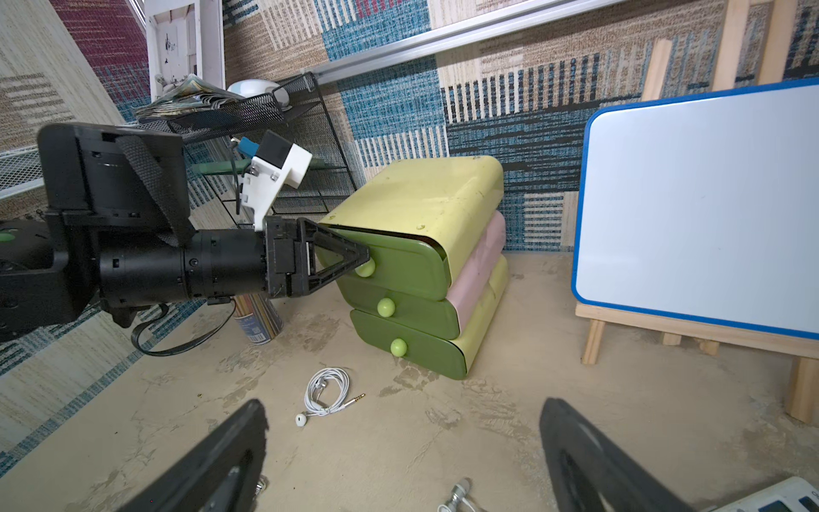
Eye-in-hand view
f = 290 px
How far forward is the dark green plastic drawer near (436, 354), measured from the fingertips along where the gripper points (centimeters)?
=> Approximately 23.5 centimeters.
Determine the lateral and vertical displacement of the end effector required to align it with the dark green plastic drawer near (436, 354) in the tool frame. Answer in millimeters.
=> Right: 41 millimeters and down: 205 millimeters.
